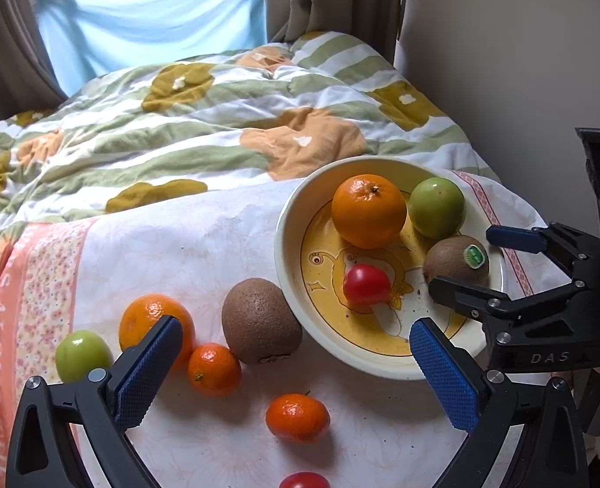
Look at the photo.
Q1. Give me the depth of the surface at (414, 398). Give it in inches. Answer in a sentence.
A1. From the viewpoint of this photo, the surface at (414, 398) is 6.4 inches away.

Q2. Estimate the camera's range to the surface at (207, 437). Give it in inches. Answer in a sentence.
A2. The depth of the surface at (207, 437) is 5.7 inches.

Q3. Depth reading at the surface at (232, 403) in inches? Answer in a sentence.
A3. From where the picture was taken, the surface at (232, 403) is about 6.3 inches away.

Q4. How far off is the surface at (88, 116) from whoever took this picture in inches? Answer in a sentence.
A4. Along the camera's viewing axis, the surface at (88, 116) is 25.0 inches out.

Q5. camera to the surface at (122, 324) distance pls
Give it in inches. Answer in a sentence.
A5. The distance between the lens and the surface at (122, 324) is 5.8 inches.

